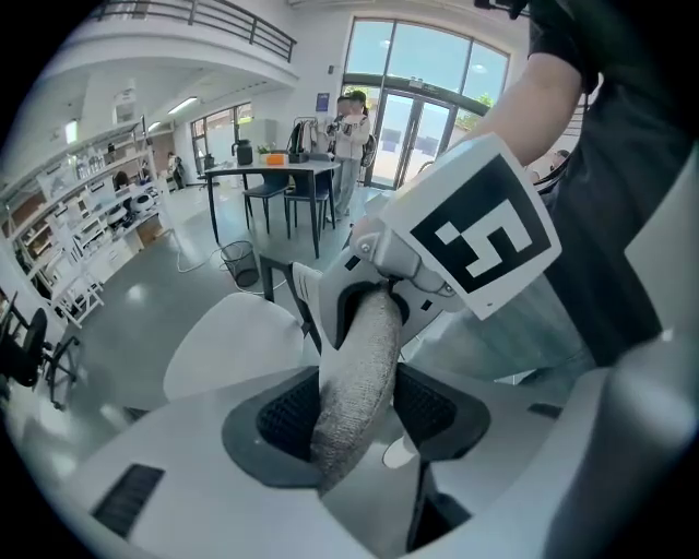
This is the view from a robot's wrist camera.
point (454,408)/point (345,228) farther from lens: point (345,228)
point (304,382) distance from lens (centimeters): 5.7
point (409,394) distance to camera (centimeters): 6.2
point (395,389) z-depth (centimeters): 7.8
